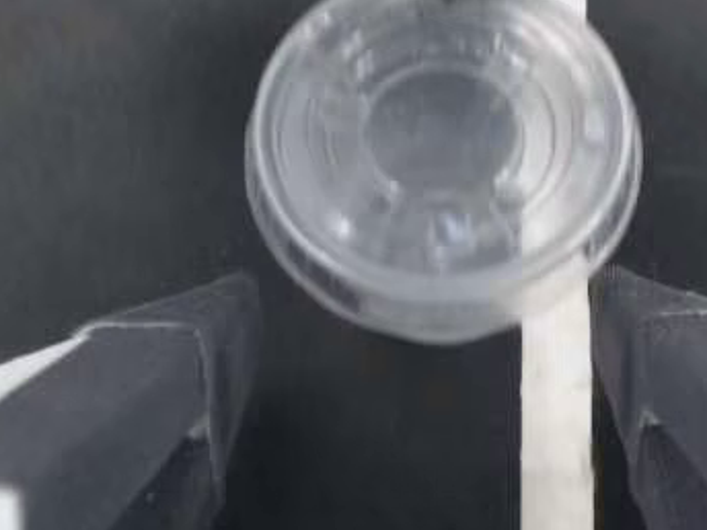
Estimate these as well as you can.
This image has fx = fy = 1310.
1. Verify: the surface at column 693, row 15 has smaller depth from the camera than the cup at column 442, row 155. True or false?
false
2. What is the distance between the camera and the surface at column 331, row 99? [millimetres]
Close to 153mm.
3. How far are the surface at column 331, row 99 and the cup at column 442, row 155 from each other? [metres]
Approximately 0.015m.
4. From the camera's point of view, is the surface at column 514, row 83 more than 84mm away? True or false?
true
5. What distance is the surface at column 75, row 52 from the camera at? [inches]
The camera is 7.7in from the surface at column 75, row 52.
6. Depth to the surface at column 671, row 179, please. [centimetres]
It's about 18.1cm away.
